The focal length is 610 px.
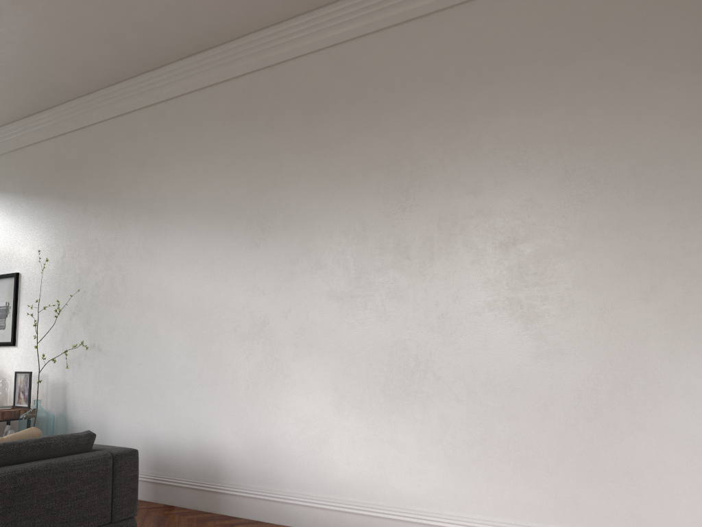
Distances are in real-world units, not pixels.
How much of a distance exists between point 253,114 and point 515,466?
3.43 metres

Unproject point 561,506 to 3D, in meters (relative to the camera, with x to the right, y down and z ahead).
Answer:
(1.23, 1.34, 3.55)

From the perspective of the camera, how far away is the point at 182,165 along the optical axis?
218 inches

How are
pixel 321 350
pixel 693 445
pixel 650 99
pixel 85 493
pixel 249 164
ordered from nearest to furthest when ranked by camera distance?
pixel 693 445, pixel 650 99, pixel 85 493, pixel 321 350, pixel 249 164

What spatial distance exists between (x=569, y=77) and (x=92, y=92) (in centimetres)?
484

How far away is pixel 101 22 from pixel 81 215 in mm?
2066

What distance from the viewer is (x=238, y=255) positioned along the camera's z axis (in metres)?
5.08

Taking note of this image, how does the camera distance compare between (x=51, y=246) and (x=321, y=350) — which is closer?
(x=321, y=350)

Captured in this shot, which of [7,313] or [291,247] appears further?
[7,313]

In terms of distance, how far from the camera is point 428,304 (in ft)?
13.5

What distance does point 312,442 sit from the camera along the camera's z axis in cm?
451

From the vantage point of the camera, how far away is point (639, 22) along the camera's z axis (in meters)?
3.56

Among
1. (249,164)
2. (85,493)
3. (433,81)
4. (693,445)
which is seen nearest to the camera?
(693,445)

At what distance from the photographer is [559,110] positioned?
3767 mm

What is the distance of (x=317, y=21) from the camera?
4.82m

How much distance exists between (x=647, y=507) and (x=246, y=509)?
114 inches

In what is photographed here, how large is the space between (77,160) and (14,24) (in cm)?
164

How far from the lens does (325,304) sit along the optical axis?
4565mm

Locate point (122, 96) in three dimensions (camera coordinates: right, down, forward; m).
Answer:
(-2.28, -1.80, 6.06)

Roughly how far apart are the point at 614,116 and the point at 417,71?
1406 mm

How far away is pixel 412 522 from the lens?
4014 millimetres

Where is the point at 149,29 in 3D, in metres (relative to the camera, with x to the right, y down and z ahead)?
(-1.69, -2.08, 5.12)
